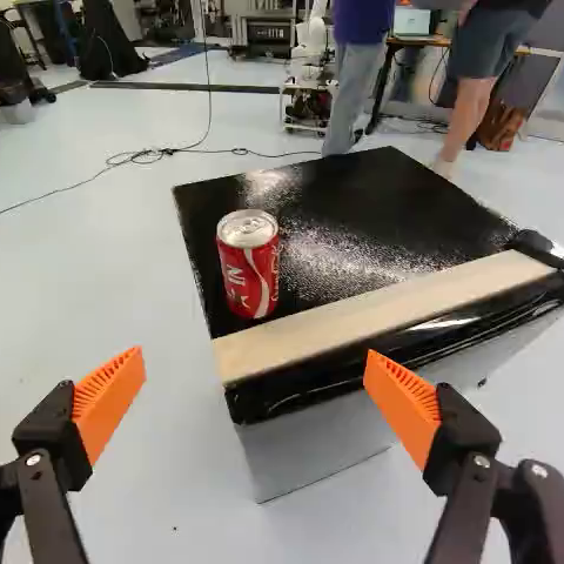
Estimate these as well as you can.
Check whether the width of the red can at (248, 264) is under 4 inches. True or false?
True.

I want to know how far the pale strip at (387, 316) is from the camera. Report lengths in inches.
Approximately 12.1 inches.

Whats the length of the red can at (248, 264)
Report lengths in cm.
Around 11.4 centimetres, longest side.

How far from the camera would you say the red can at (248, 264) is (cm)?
It's roughly 26.6 centimetres from the lens.

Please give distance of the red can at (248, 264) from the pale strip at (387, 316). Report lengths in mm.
Best guess: 164 millimetres.

